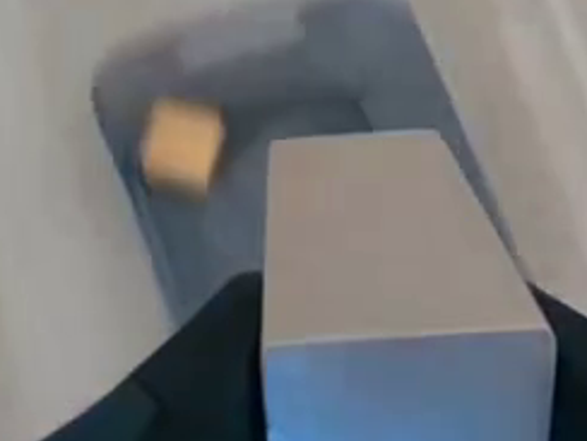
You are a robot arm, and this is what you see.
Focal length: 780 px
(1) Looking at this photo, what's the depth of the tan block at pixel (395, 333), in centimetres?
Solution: 7.9
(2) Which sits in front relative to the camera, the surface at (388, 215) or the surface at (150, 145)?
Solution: surface at (388, 215)
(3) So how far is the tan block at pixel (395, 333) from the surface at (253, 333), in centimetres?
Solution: 1.6
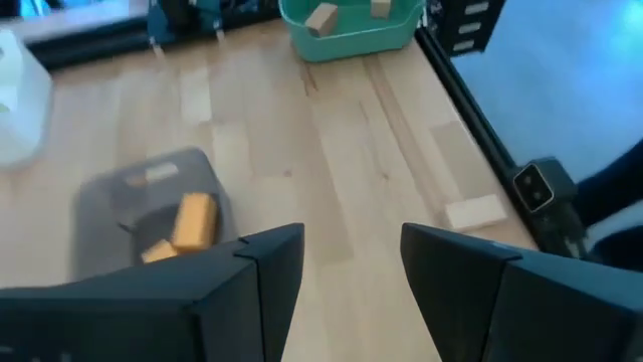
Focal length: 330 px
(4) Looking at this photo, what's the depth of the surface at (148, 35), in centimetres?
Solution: 55.1
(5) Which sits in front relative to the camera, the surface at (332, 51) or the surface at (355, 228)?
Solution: surface at (355, 228)
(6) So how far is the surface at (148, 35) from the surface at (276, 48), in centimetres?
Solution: 22.5
